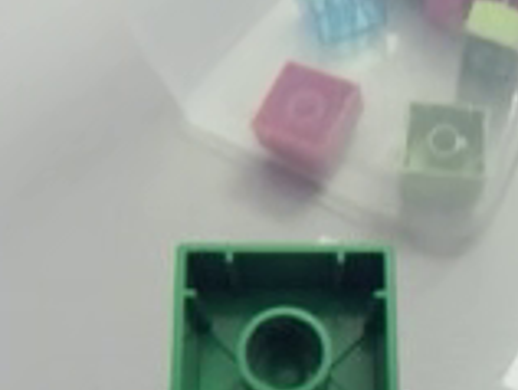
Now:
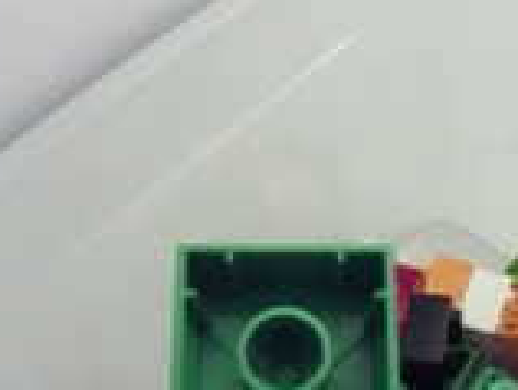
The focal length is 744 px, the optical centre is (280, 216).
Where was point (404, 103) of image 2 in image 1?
out of view
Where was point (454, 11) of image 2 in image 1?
out of view
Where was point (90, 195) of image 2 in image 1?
out of view
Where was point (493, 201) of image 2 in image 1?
out of view
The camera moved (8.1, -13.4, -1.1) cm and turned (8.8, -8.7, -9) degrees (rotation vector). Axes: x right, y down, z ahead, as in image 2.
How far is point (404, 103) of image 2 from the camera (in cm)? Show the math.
Match in image 1: out of view, so can't triangulate
Depth ≈ 34.2 cm
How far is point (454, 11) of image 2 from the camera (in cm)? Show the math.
Match in image 1: out of view, so can't triangulate
Depth ≈ 31.3 cm
